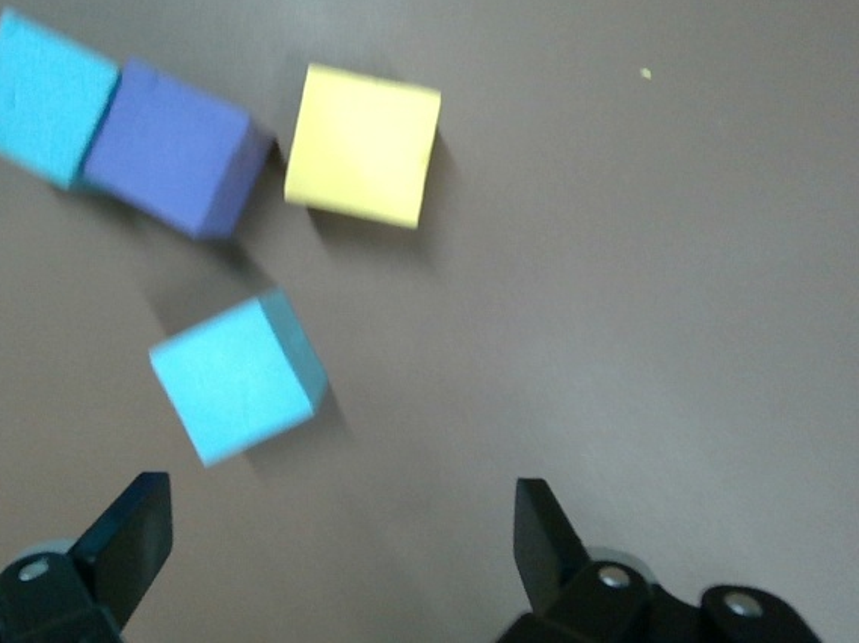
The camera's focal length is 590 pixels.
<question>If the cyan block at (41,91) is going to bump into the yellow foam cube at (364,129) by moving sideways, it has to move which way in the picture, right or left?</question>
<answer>Right.</answer>
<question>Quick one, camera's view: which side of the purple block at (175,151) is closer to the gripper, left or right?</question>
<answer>Right.</answer>
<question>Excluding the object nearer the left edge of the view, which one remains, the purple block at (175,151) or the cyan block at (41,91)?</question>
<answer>The purple block.</answer>
